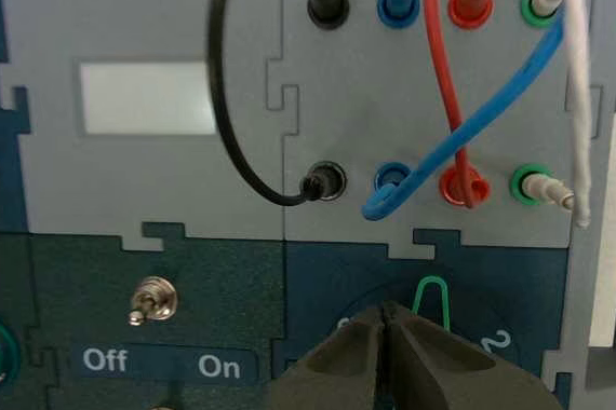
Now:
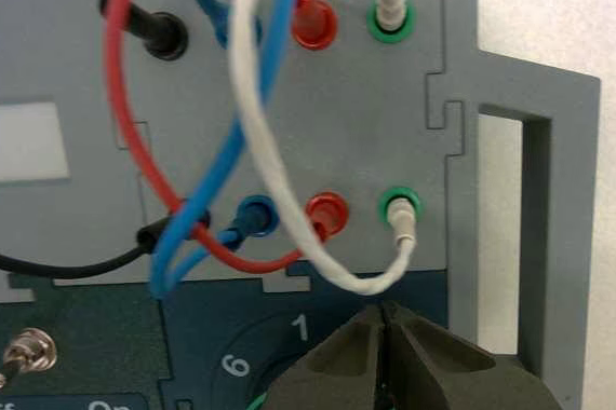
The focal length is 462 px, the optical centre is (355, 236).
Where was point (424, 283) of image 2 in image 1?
[543, 261]
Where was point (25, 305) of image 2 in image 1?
[154, 254]
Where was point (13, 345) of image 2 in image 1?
[141, 291]
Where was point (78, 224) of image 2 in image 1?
[216, 179]
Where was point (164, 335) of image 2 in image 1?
[284, 293]
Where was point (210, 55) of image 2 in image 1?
[367, 27]
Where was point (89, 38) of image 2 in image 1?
[254, 4]
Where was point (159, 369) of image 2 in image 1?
[274, 327]
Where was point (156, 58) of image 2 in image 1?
[315, 26]
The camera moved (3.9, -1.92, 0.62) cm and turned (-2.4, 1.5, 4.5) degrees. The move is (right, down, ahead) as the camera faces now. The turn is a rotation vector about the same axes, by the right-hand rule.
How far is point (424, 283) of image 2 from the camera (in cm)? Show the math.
In image 1: (543, 261)
Lens distortion: small
Corrected for the turn = (543, 261) rotated by (2.4, -1.5, -4.5) degrees = (530, 227)
Disparity in x = 530 − 424 = 106 px
Pixels from centre = 530 − 355 = 175 px
Depth = (focal length × move right − pixels from centre × move ahead) ÷ disparity = (462 × 3.9 − 175 × 0.62) ÷ 106 = (1801.8 − 108.5) ÷ 106 = 1693.3 ÷ 106 = 16.0 cm
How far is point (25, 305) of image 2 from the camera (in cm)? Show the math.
In image 1: (154, 254)
Lens distortion: small
Corrected for the turn = (154, 254) rotated by (2.4, -1.5, -4.5) degrees = (141, 251)
Disparity in x = 141 − 25 = 116 px
Pixels from centre = 141 − 355 = -214 px
Depth = (focal length × move right − pixels from centre × move ahead) ÷ disparity = (462 × 3.9 − (-214) × 0.62) ÷ 116 = (1801.8 − (-132.68)) ÷ 116 = 1934.48 ÷ 116 = 16.7 cm
